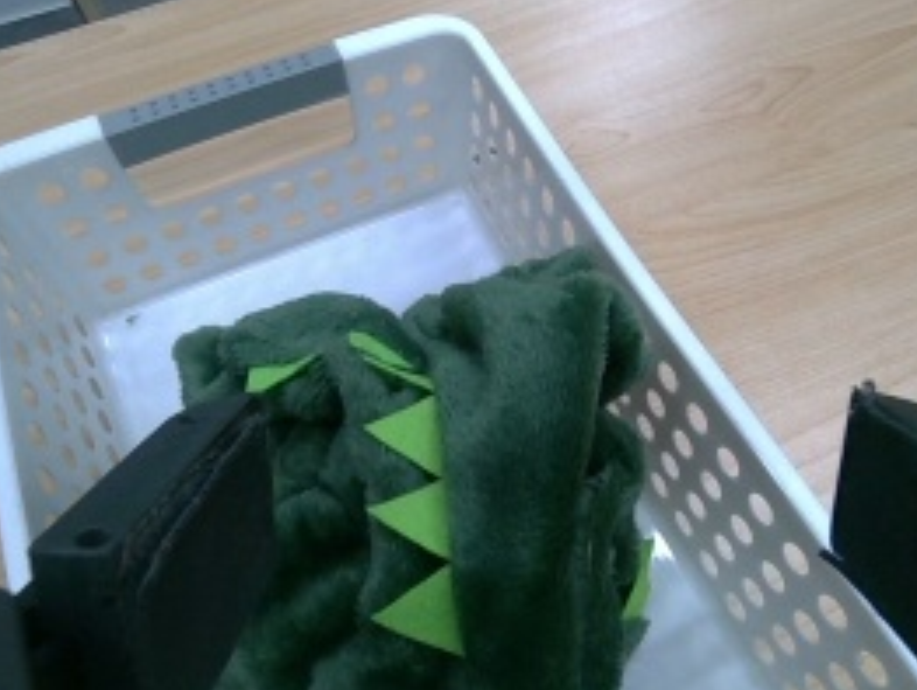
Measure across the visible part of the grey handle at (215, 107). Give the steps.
Real size: about 7.8 cm
Endpoints: (108, 143), (340, 66)
Size in the image = sqrt((340 - 108)^2 + (143 - 66)^2) = 244 px
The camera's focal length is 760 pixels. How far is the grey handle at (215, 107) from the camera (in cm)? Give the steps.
Depth = focal length * real size / size in the image = 760 * 7.8 / 244 = 24.3 cm
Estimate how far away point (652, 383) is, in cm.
21.5
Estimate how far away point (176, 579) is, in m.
0.07
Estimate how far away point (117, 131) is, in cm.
23.6
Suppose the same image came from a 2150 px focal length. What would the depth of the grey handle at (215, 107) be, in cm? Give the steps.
Depth = focal length * real size / size in the image = 2150 * 7.8 / 244 = 68.7 cm
